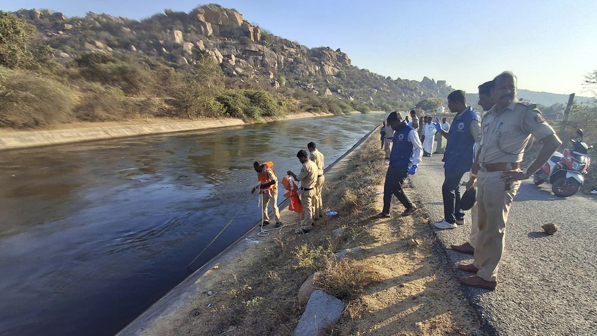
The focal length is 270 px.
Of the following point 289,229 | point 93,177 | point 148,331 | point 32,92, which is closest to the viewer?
point 148,331

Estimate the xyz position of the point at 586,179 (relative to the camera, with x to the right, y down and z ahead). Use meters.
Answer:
(7.64, 0.30, 7.08)

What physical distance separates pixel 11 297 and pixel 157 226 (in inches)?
114

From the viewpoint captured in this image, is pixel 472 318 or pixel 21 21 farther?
pixel 21 21

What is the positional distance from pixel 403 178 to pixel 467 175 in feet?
16.3

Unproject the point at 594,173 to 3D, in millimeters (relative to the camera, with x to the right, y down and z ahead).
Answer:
(8111, 162, 7301)

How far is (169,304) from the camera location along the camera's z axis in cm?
393

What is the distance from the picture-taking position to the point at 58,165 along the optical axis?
12.6 meters

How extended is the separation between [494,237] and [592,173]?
7839mm

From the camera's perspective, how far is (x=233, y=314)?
134 inches

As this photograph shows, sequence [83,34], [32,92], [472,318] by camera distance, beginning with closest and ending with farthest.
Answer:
[472,318] < [32,92] < [83,34]

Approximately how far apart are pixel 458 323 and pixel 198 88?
36.2m

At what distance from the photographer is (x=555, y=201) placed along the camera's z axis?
5.80m

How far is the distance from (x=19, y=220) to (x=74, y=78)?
30649mm

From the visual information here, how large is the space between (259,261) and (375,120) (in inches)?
2370

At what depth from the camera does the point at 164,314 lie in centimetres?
371

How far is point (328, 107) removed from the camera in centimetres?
7725

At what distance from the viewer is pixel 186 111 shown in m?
34.0

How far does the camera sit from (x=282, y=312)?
122 inches

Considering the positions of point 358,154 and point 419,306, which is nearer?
point 419,306

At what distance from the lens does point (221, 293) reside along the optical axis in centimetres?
407

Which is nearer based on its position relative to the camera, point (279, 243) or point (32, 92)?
point (279, 243)

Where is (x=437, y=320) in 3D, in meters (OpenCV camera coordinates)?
(1.24, 1.36, 2.38)
